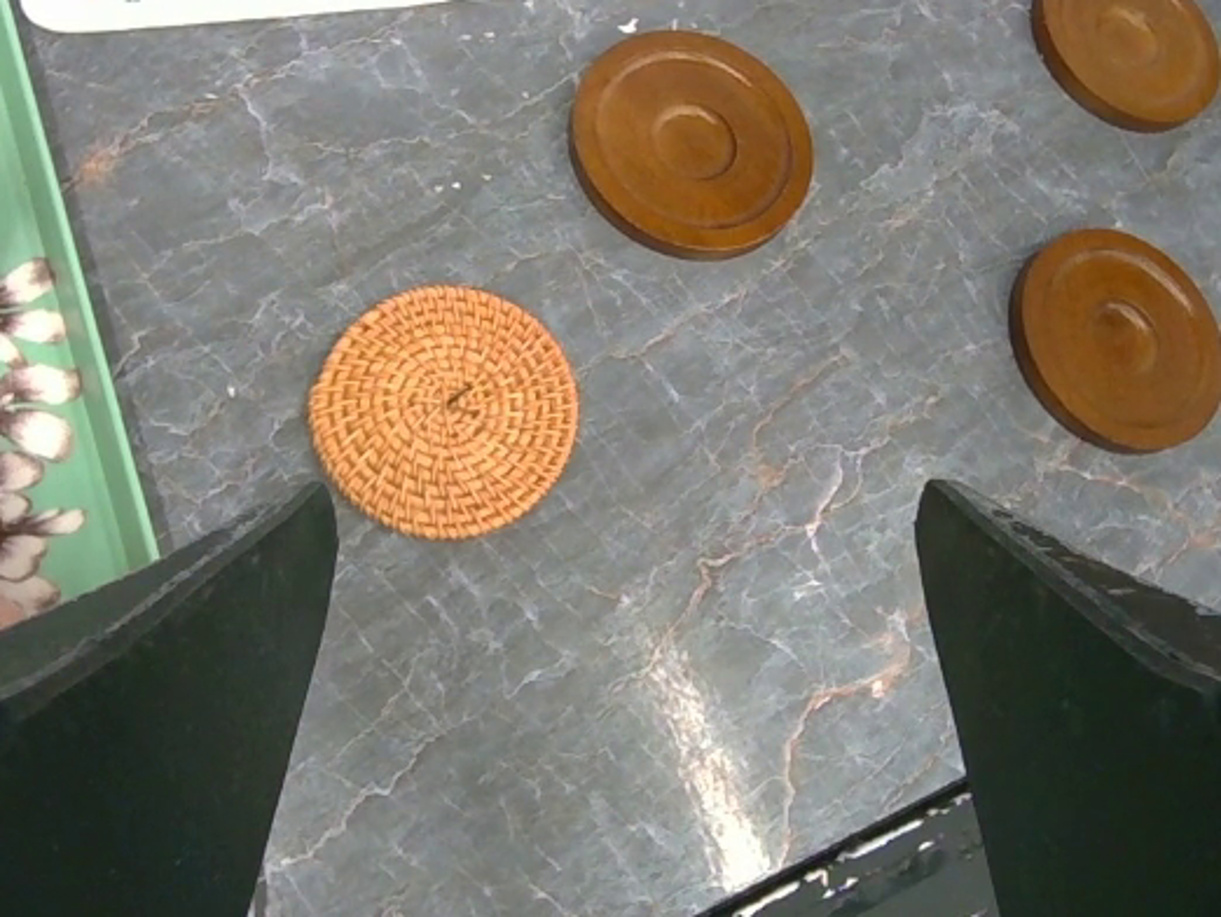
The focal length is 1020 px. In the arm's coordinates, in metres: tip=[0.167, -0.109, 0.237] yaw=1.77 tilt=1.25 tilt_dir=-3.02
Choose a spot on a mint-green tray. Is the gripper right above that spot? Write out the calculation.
Mint-green tray: pixel (17, 192)
Going straight down, the gripper lands at: (475, 661)
Gap right in the image ≈ -0.176 m
Gap up in the image ≈ 0.160 m
Image right, in the arm's axes = (cos(yaw), sin(yaw)) = (cos(1.77), sin(1.77)) = (-0.198, 0.980)
Image up, in the arm's axes = (-sin(yaw), cos(yaw)) = (-0.980, -0.198)
Move = gap right · image right + gap up · image up = -0.176 · (-0.198, 0.980) + 0.160 · (-0.980, -0.198) = (-0.122, -0.204) m
New position = tip + move = (0.167, -0.109) + (-0.122, -0.204) = (0.045, -0.313) m
Distance to move = √((-0.122)² + (-0.204)²) = 0.238 m
Lined up (within 0.02 m)? 0.238 ≥ 0.02, so no
